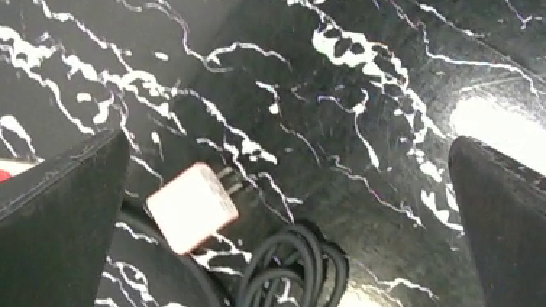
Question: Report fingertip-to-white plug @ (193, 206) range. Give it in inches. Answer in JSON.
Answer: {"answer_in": 9.1}

